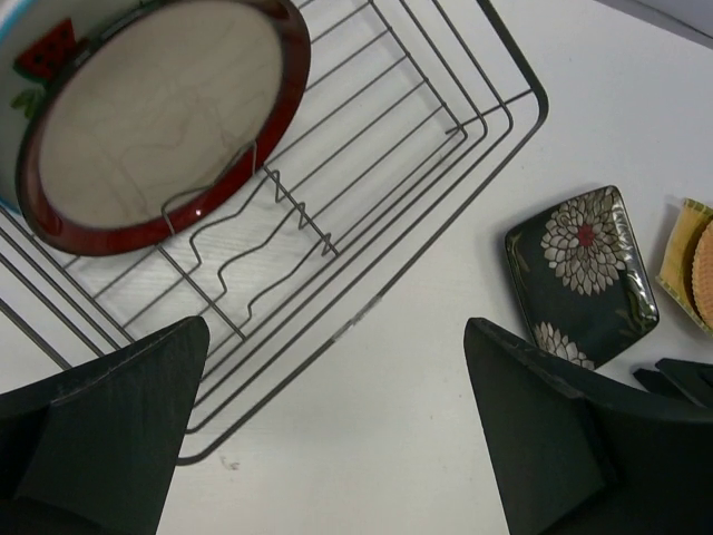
Q1. Along the approach axis only, how far from the fingertips to the fruit-motif plate at column 35, row 50? A rough figure will do.
A1. about 4 inches

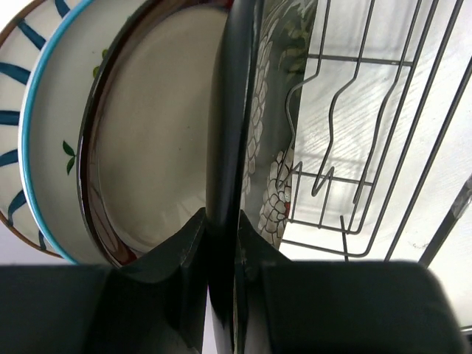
Q2. Along the approach axis only, how far from the fingertips to the dish rack at column 346, row 179? A rough figure will do.
A2. about 4 inches

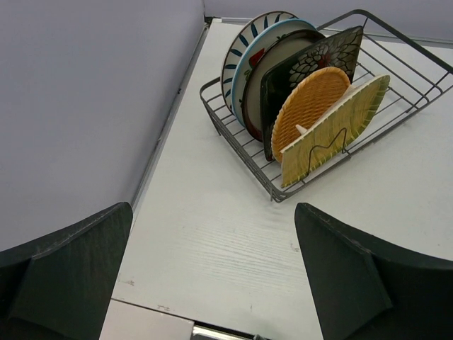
Q3. Along the approach axis only, how far from the fingertips to the dark square plate at column 311, row 60? A rough figure will do.
A3. about 12 inches

